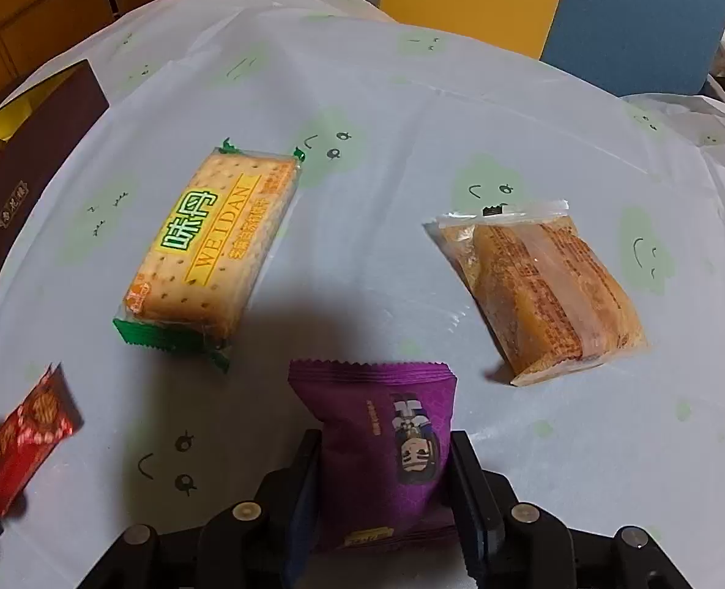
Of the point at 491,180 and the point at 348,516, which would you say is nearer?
the point at 348,516

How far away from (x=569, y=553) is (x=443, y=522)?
44 mm

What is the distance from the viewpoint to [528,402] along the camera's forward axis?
131mm

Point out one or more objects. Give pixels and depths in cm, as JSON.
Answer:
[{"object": "purple pack", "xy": [387, 452], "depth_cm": 9.3}]

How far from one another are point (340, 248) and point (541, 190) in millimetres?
119

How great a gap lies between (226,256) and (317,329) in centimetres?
4.6

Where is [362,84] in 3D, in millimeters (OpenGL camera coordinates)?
(-2, 147, -232)

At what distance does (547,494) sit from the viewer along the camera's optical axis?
112 mm

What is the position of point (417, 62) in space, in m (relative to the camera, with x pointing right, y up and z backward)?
(0.040, 0.185, -0.255)

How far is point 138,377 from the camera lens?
5.13 inches

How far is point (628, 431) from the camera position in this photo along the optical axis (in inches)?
4.85

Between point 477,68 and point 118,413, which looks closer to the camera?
point 118,413

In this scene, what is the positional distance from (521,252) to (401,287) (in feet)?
0.170

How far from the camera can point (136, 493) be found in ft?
0.353

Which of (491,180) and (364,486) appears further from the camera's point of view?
(491,180)

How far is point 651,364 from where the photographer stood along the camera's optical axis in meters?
0.139

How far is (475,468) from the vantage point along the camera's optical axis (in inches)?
3.60

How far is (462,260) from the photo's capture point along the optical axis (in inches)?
6.16
